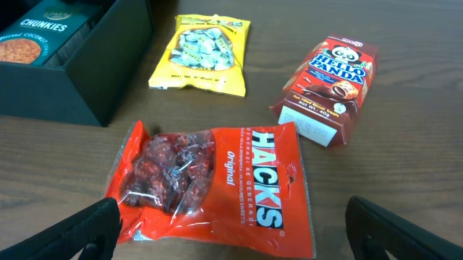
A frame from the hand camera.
- Teleop here, how wide is the Hello Panda pack located at (327,87) so I can set the jaws, in centimeters?
- approximately 7.5 centimeters
- Compute the depth of the Hello Panda pack located at (327,87) in camera coordinates. Report lengths in centimeters.
- approximately 23.3 centimeters
